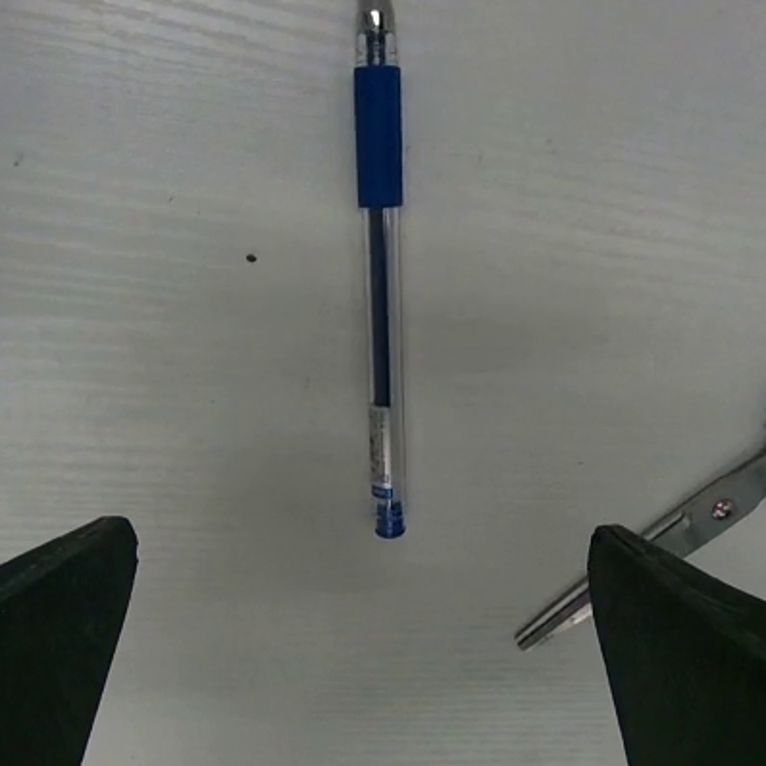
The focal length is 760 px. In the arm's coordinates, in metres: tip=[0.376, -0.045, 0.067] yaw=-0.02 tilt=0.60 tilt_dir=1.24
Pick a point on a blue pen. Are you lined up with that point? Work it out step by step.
Blue pen: pixel (378, 74)
Spot straight below the gripper: (326, 457)
Error right in the picture ≈ 0.011 m
Error up in the picture ≈ 0.088 m
Picture right, in the arm's axes = (cos(yaw), sin(yaw)) = (cos(-0.02), sin(-0.02)) = (1.000, -0.020)
Picture up, in the arm's axes = (-sin(yaw), cos(yaw)) = (0.020, 1.000)
Move = error right × picture right + error up × picture up = 0.011 × (1.000, -0.020) + 0.088 × (0.020, 1.000) = (0.013, 0.088) m
Goal = tip + move = (0.376, -0.045) + (0.013, 0.088) = (0.389, 0.043) m
Distance to move = √(0.013² + 0.088²) = 0.089 m
Lined up (within 0.02 m)? 0.089 ≥ 0.02, so no
